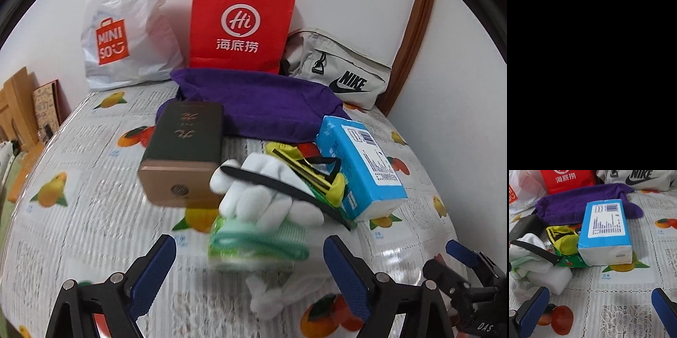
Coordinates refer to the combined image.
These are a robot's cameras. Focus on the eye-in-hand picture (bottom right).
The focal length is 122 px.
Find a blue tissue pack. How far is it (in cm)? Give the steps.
Pixel: (608, 229)
Edges: (580, 235), (628, 230)
Size in pixels = sqrt((628 - 580)^2 + (235 - 230)^2) = 48 px
Real size ≈ 8.6 cm
Depth = focal length * real size / size in pixels = 122 * 8.6 / 48 = 21.9 cm
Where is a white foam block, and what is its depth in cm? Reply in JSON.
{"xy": [552, 277], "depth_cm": 18.7}
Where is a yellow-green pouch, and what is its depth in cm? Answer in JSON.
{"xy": [566, 239], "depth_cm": 22.5}
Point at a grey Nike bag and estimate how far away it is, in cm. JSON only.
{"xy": [637, 170], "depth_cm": 37.9}
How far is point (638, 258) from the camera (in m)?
0.23
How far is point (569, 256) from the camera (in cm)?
23.2
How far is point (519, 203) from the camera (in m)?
0.45
